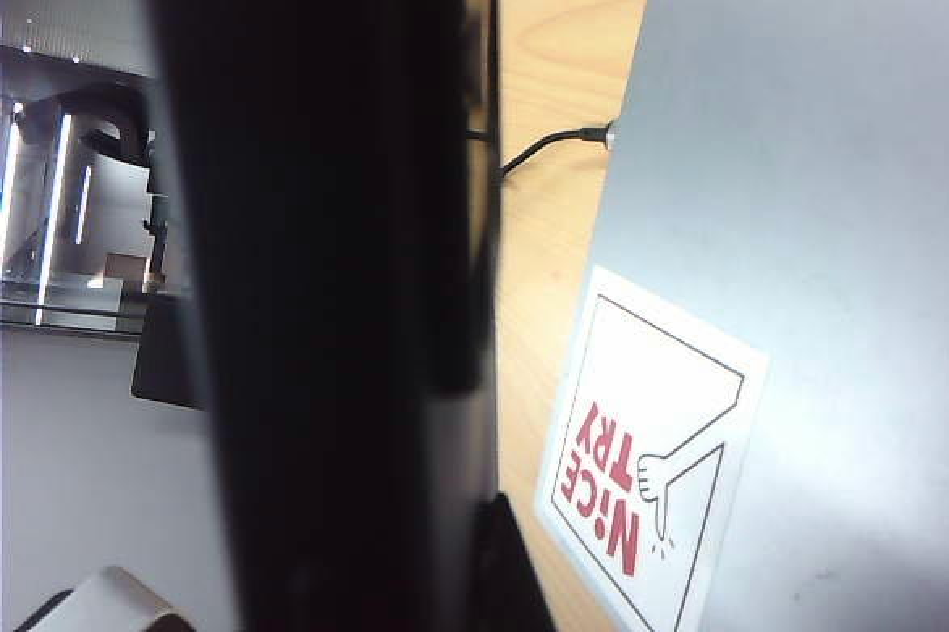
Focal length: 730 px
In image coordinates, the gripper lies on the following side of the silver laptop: left.
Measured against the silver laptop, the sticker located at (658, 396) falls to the left in the image.
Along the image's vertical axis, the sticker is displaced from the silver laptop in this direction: down.
